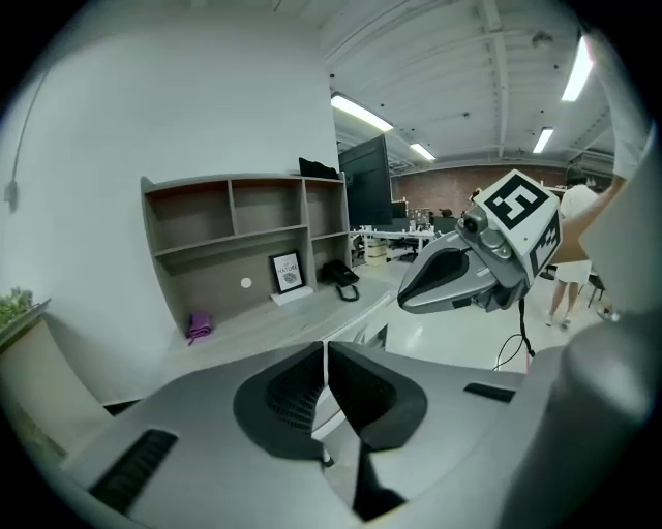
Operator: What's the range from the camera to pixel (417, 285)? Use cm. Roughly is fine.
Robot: around 17 centimetres
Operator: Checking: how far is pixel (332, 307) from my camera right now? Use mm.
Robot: around 650 millimetres
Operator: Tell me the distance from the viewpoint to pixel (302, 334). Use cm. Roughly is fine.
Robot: around 50 centimetres
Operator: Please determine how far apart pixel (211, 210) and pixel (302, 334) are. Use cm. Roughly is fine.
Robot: around 61 centimetres
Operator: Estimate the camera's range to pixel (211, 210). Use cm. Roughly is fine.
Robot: around 54 centimetres
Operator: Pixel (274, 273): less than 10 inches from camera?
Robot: no
